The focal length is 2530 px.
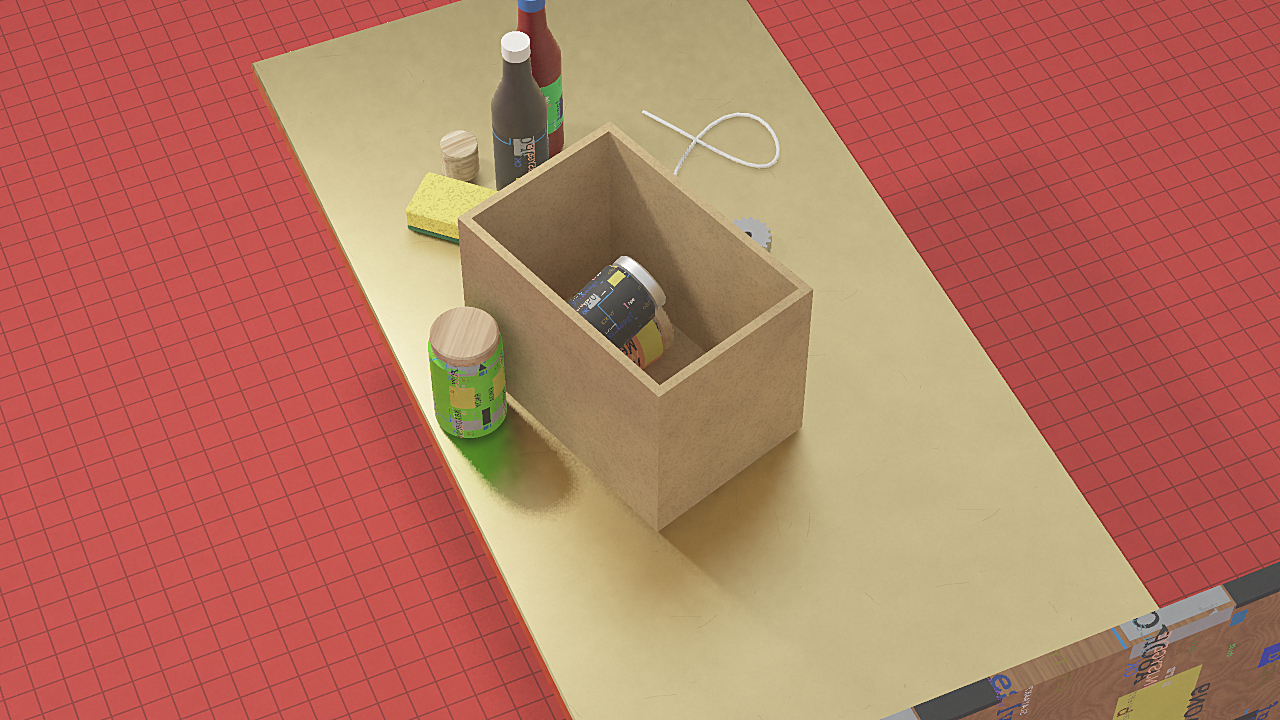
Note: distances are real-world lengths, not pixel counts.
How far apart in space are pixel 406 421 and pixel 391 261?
0.724 metres

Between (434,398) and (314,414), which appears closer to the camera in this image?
(434,398)

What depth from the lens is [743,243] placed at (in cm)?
248.6

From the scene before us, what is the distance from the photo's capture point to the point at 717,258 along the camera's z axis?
2545 mm

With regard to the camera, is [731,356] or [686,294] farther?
[686,294]

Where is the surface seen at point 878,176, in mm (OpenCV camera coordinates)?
(352, -271, 3742)

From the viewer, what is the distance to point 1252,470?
11.173 ft

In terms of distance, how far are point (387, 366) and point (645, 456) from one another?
111.8cm

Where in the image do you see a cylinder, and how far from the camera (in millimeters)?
[459, 155], 2803 millimeters

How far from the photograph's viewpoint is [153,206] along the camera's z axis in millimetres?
3705

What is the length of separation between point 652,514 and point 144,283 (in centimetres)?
133.1

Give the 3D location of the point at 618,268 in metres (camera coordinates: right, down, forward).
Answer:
(-0.022, -0.092, 2.540)

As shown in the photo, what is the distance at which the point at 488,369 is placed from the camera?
2529 millimetres

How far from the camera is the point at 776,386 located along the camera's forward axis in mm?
2521

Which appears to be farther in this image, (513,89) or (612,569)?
(513,89)

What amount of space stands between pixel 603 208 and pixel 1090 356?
110.3 centimetres

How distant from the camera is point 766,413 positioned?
254.3 cm

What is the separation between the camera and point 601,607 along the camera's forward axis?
8.138 feet
